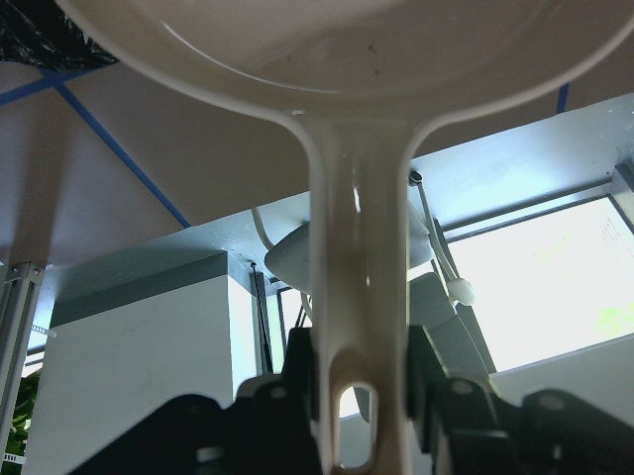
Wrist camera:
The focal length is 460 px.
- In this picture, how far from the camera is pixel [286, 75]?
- ~7.7 in
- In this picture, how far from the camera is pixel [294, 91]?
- ~7.5 in
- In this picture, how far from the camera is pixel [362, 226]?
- ~5.7 in
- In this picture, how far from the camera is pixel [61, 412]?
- ~69.2 in
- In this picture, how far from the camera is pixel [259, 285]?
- ~83.5 in
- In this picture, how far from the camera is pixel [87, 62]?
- ~11.6 in
